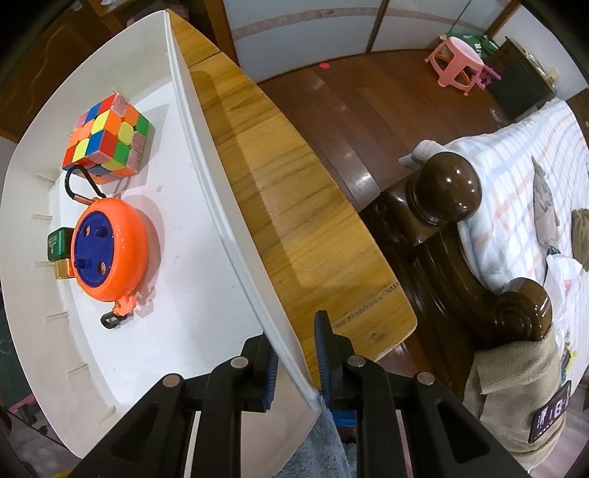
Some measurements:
please estimate depth for the orange reel
Roughly is fine. Write numbers in words.
eleven centimetres
